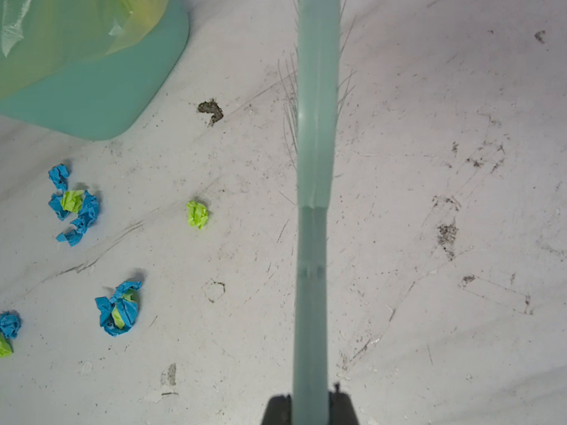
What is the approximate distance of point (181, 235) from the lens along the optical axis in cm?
38.4

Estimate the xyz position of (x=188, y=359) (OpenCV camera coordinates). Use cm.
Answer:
(-8.8, 12.9, 36.5)

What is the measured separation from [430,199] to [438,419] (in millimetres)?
160

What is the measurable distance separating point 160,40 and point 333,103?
33.1 cm

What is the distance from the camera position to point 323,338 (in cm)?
9.1

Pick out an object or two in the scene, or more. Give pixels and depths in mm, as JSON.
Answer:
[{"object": "brush", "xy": [318, 108], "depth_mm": 90}]

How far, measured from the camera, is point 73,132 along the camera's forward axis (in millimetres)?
390

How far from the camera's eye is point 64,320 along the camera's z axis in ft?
1.387

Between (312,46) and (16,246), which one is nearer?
(312,46)

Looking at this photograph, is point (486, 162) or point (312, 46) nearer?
point (312, 46)

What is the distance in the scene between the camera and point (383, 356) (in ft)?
0.998

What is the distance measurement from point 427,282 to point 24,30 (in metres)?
0.335

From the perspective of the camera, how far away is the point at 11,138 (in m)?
0.488

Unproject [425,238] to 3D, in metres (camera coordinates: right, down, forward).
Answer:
(0.118, 0.020, 0.303)

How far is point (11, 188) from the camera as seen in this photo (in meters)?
0.476

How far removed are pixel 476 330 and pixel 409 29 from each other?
246 mm

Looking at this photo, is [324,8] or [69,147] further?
[69,147]

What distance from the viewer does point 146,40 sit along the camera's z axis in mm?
347
